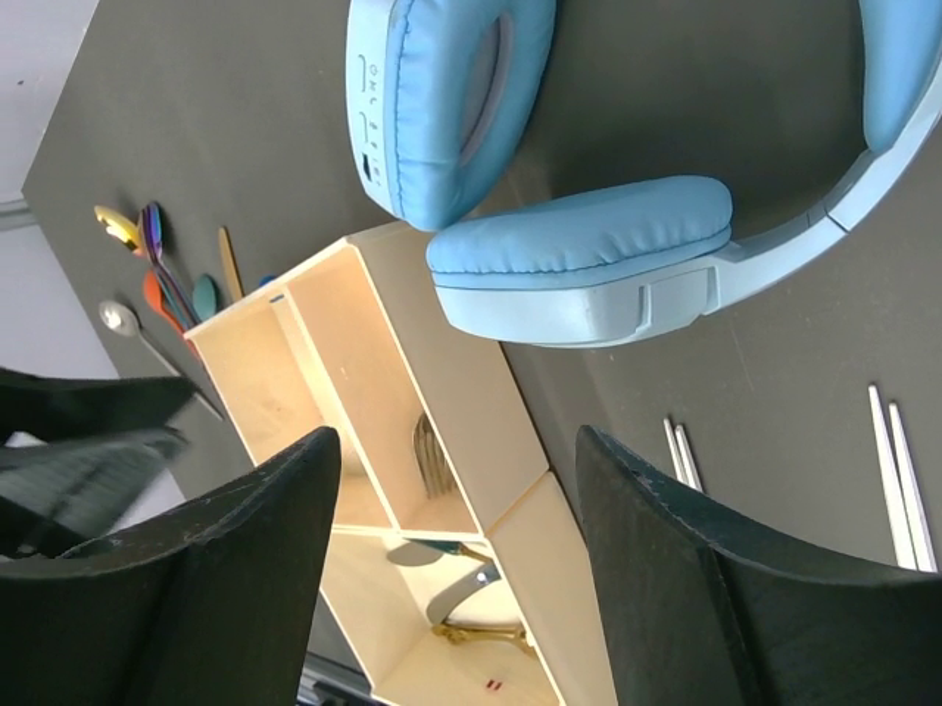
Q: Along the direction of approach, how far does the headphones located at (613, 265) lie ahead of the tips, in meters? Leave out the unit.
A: 0.056
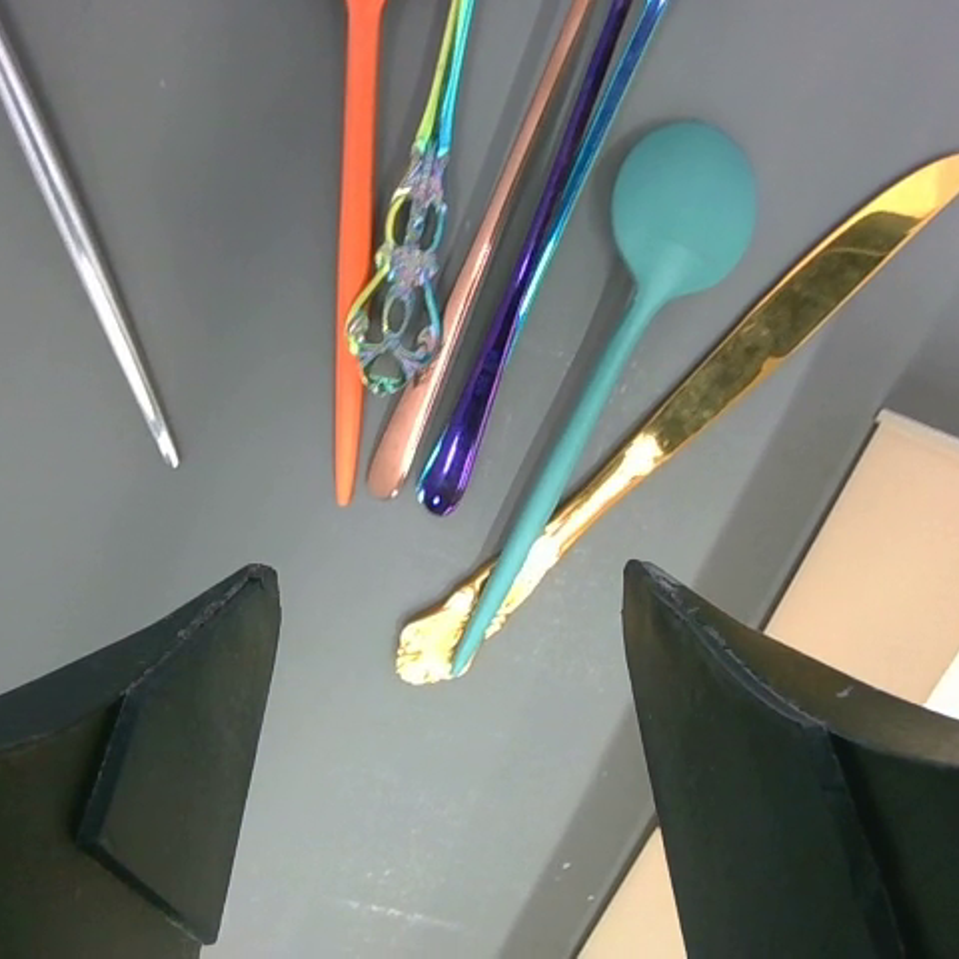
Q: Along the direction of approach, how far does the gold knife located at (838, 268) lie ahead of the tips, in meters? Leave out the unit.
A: 0.111
